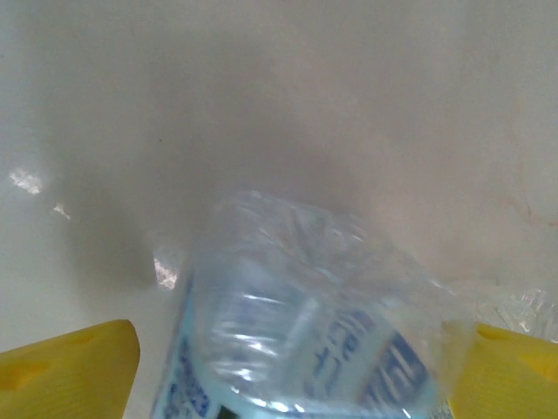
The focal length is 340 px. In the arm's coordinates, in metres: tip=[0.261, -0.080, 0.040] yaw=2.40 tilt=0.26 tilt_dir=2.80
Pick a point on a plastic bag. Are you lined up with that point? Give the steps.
Plastic bag: at (310, 319)
Spot straight below the gripper: (279, 322)
Error right in the picture ~ 0.010 m
Error up in the picture ~ 0.000 m
Picture right, in the arm's axes = (cos(yaw), sin(yaw)) = (cos(2.40), sin(2.40)) = (-0.737, 0.675)
Picture up, in the arm's axes = (-sin(yaw), cos(yaw)) = (-0.675, -0.737)
Move = error right * picture right + error up * picture up = 0.010 * (-0.737, 0.675) + 0.000 * (-0.675, -0.737) = (-0.007, 0.007) m
Goal = tip + move = (0.261, -0.080) + (-0.007, 0.007) = (0.254, -0.073) m
Distance to move = sqrt((-0.007)**2 + 0.007**2) = 0.010 m
Lined up (within 0.02 m)? 0.010 < 0.02, so yes
